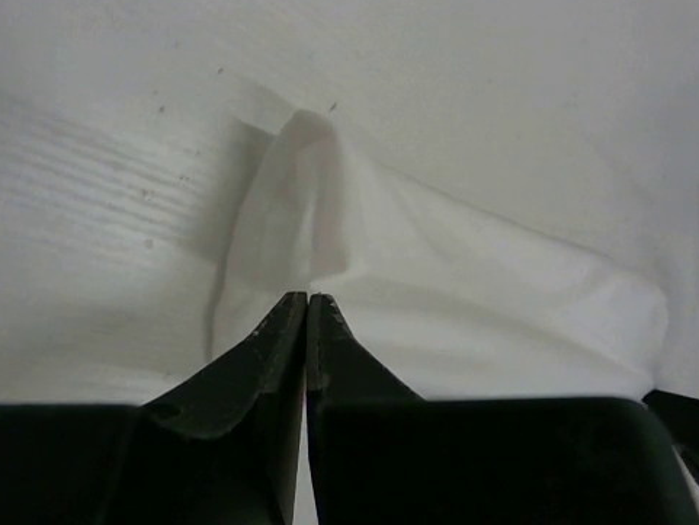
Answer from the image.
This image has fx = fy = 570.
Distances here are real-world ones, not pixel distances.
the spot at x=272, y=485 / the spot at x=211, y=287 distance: 4.9 in
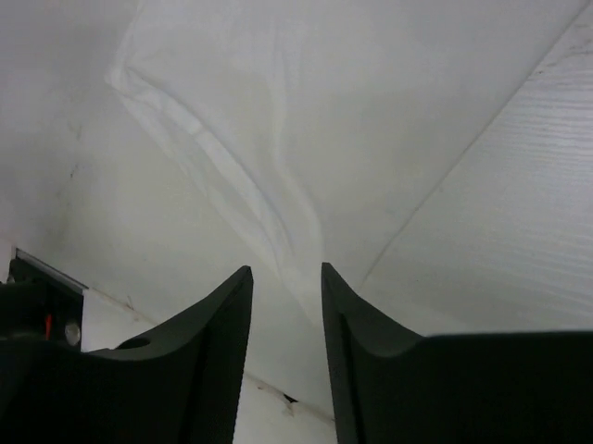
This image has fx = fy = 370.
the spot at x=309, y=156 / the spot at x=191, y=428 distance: 7.4 in
